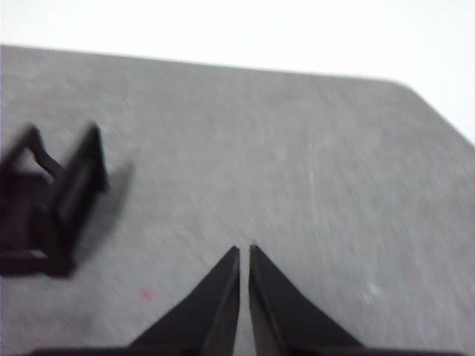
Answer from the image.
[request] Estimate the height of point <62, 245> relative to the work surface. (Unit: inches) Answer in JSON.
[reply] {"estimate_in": 1.4}
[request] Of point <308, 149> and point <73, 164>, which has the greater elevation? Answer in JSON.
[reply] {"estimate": "point <73, 164>"}
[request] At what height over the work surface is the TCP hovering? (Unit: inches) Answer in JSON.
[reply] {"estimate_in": 5.7}
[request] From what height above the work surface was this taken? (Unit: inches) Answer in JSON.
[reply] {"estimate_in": 9.5}
